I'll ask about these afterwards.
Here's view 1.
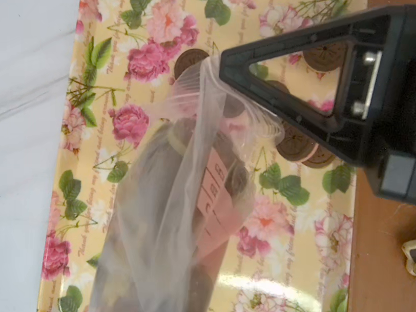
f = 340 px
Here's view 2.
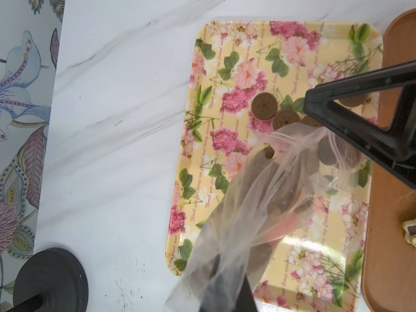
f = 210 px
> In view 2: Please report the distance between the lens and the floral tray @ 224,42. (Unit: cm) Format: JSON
{"value_cm": 26.9}
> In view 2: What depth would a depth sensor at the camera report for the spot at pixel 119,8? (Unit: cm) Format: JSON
{"value_cm": 32.4}
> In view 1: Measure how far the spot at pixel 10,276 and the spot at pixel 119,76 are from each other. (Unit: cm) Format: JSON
{"value_cm": 17.2}
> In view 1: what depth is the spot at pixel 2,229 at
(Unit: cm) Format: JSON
{"value_cm": 26.6}
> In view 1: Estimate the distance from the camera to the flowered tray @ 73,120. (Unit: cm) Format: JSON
{"value_cm": 25.7}
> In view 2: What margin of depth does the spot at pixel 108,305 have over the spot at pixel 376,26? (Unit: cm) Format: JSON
{"value_cm": 9.2}
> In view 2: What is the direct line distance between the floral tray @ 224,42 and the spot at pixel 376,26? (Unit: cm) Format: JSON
{"value_cm": 17.7}
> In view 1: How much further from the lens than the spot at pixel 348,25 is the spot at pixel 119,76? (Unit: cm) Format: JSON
{"value_cm": 11.4}
